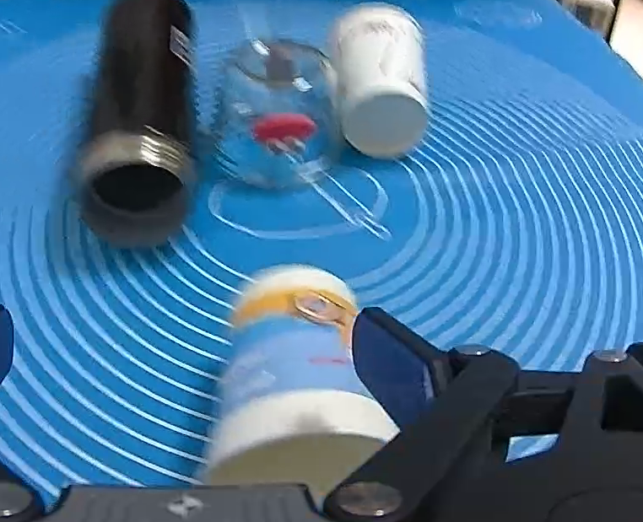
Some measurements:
Estimate the distance from the camera to the black flask. It may not be in the frame, in which case answer N/A. Answer: ~11.3 in
dist the blue mat at 564,223 to the surface at 200,396? It may not be in the frame, in which case answer N/A. Answer: ~8.9 in
